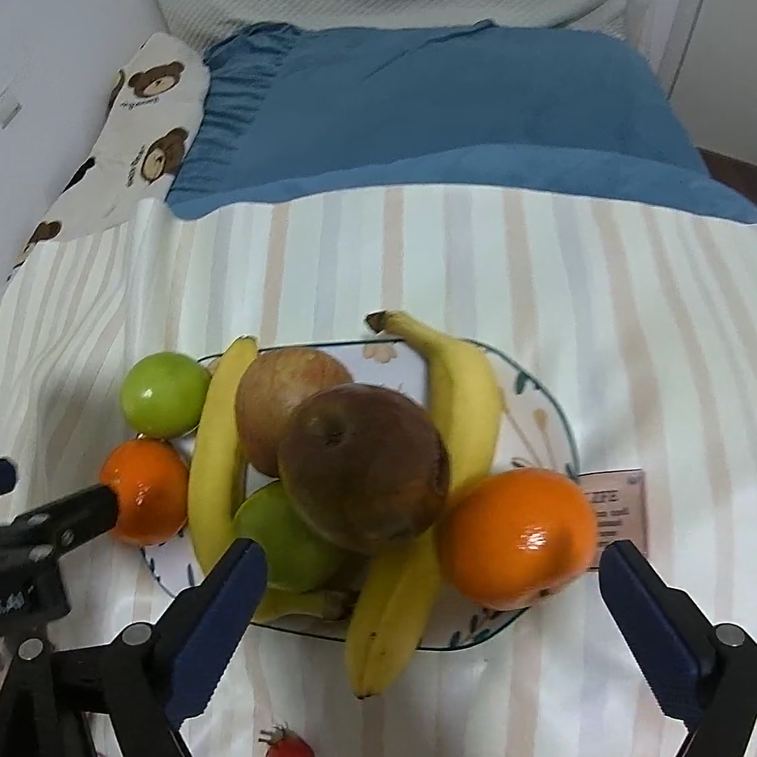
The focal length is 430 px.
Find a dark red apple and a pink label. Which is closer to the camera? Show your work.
Dark red apple: at (365, 466), depth ≈ 13.9 cm
Pink label: at (616, 506), depth ≈ 19.1 cm
Compare the depths: 13.9 < 19.1
Answer: dark red apple
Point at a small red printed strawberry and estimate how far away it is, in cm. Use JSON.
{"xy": [287, 754], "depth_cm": 18.1}
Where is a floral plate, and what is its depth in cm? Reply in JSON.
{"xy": [546, 410], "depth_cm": 20.2}
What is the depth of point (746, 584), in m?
0.158
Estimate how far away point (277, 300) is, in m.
0.253
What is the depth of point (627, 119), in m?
0.690
